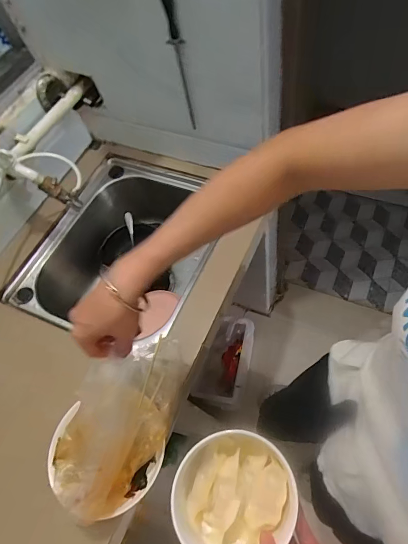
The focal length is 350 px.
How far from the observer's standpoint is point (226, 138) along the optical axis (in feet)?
2.44

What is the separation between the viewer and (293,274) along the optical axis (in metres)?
1.52

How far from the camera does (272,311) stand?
147.8 cm

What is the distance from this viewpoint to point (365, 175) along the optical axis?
30.9 centimetres

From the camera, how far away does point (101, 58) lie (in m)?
0.69

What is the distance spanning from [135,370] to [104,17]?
0.59 metres

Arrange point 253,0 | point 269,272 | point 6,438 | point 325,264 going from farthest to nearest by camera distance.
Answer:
point 325,264 → point 269,272 → point 6,438 → point 253,0

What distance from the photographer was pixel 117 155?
0.91m

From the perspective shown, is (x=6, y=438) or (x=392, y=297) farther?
(x=392, y=297)

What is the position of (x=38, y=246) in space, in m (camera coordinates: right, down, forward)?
(-0.356, -0.054, 0.803)

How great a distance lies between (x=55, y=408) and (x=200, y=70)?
31.39 inches

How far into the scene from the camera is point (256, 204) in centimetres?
36.7

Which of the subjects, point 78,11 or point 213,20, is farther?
point 78,11

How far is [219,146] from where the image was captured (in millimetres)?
750

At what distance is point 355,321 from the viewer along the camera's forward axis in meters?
1.44

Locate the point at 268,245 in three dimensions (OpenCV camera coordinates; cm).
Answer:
(24.6, -9.6, 126.9)

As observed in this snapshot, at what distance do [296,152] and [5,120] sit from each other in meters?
0.65

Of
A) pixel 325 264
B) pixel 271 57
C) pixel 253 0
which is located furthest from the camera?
pixel 325 264

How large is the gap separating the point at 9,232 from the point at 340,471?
78.4 cm

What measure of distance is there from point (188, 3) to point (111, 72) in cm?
23.9

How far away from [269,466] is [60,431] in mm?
336

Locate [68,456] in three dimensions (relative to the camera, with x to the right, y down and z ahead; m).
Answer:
(-0.192, 0.267, 0.516)
